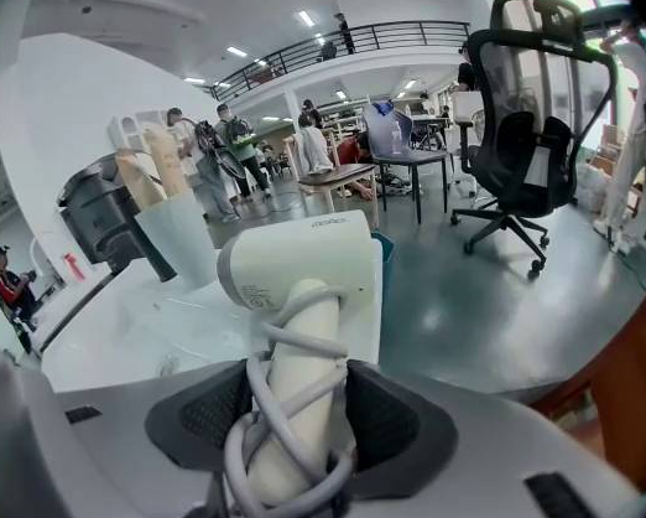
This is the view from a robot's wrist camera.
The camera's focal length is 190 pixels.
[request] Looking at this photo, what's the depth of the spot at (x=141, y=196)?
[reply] 6.2 inches
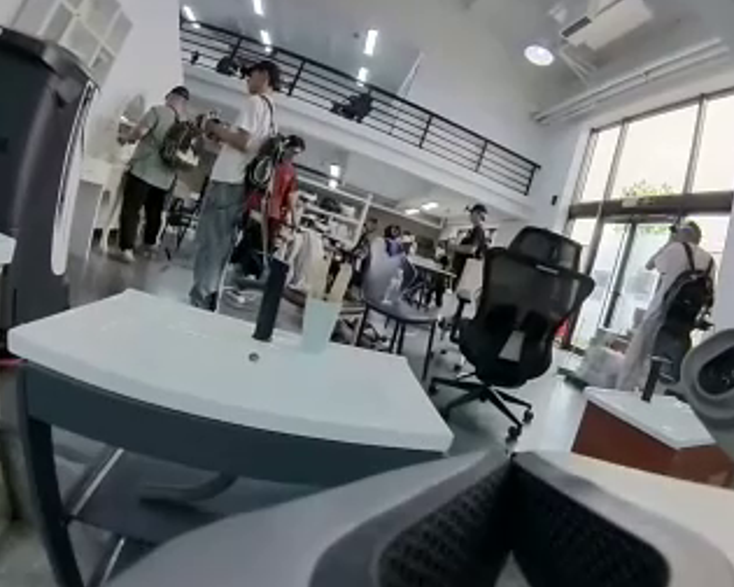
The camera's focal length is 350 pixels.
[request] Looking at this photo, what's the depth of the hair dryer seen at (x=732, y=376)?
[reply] 5.4 inches
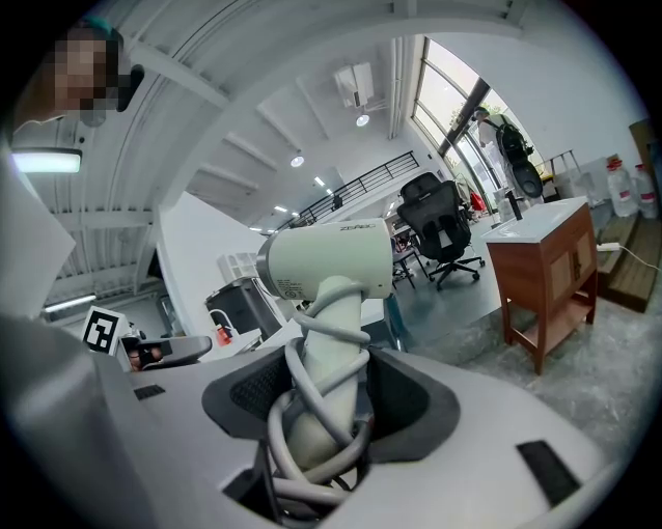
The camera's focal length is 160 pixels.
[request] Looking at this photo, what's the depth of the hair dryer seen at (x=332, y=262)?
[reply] 4.3 inches
